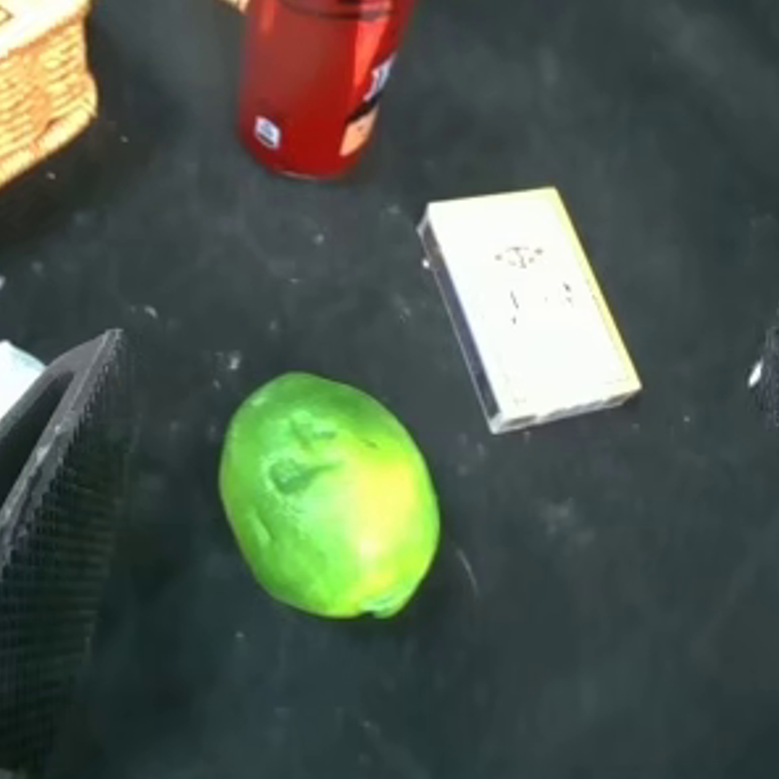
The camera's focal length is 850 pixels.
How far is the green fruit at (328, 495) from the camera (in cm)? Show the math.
True size ≈ 7.1 cm
Endpoints: (328, 382), (328, 614)
Size in pixels = 614 - 382 = 232 px
Depth = focal length · true size / size in pixels = 850 · 7.1 / 232 = 26.0 cm
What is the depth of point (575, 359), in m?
0.340
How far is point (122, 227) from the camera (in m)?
0.331
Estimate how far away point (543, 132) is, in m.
0.407
